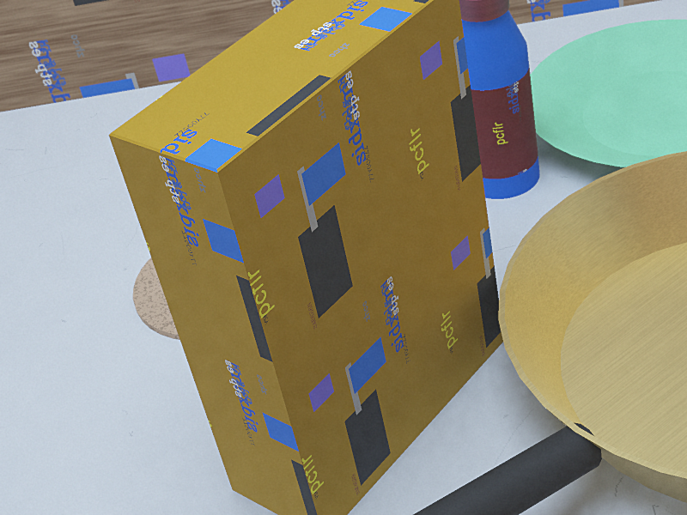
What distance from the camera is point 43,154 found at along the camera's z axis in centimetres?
88.9

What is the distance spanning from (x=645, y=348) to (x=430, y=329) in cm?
11.5

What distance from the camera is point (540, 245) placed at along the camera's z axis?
2.146ft

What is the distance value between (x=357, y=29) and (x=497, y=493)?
197mm

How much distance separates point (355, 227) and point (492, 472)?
116 millimetres

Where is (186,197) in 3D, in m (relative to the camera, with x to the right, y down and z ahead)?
(-0.059, -0.022, 0.474)

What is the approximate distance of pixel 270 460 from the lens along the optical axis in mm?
563

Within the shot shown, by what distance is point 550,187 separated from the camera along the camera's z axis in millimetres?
755

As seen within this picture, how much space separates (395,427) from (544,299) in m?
0.110

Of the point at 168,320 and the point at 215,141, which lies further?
the point at 168,320

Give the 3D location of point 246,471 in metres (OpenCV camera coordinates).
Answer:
(-0.045, 0.100, 0.587)

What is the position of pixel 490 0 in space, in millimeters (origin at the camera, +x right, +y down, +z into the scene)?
(79, -139, 682)

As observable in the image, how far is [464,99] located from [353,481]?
0.181 metres

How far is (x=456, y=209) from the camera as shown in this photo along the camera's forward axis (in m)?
0.584

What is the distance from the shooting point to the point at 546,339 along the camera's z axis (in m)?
0.633

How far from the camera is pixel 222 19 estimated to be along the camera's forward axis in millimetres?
1219

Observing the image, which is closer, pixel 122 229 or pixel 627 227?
pixel 627 227

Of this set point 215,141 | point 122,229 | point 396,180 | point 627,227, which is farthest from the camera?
point 122,229

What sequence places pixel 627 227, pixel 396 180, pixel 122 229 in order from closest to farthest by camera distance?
pixel 396 180 < pixel 627 227 < pixel 122 229

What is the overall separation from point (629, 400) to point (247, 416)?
0.187m

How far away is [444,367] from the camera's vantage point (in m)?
0.617

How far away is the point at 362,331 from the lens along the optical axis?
1.812 feet

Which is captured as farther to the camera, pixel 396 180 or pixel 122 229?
pixel 122 229
